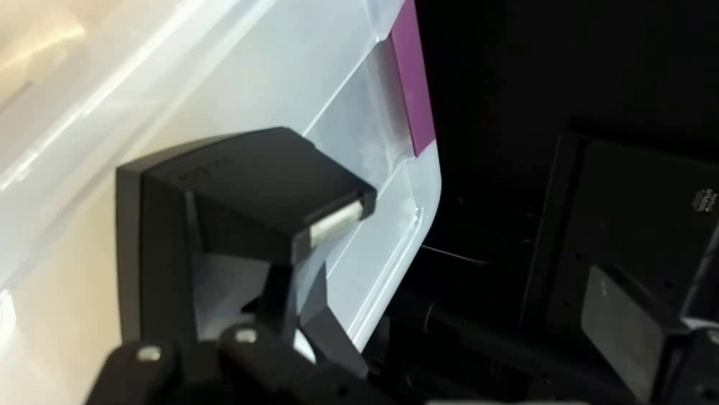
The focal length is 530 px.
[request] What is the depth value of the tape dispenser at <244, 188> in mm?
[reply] 148 mm
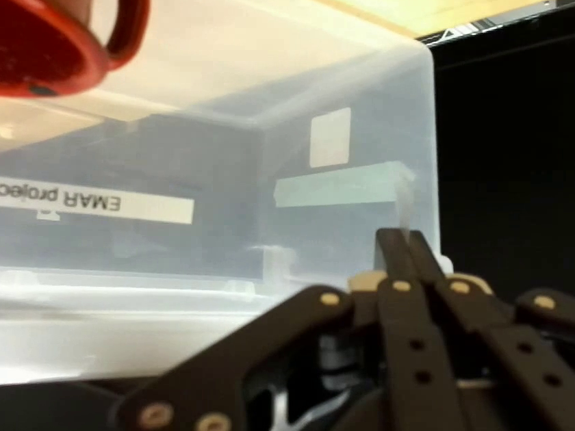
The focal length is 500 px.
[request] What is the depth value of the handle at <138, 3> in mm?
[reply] 153 mm
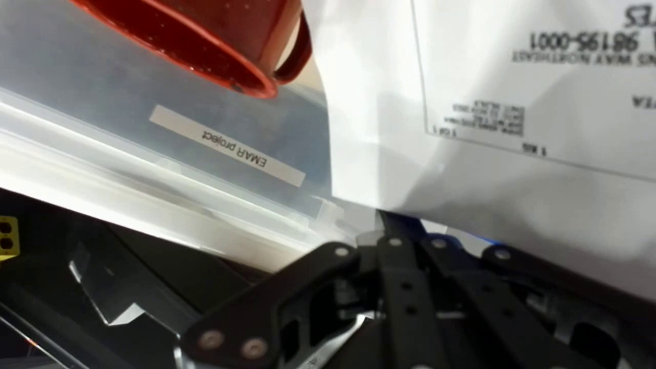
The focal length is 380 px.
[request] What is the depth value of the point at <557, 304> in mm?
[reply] 104 mm
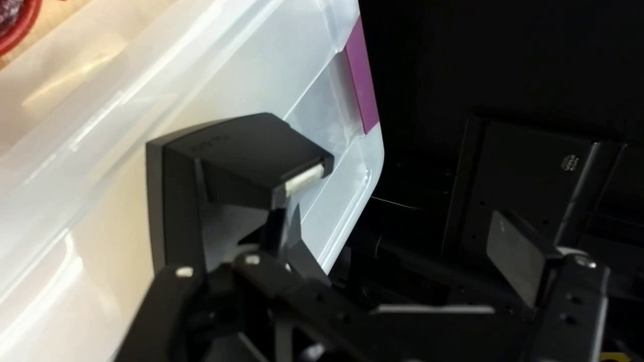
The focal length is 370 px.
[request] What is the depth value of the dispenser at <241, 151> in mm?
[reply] 147 mm
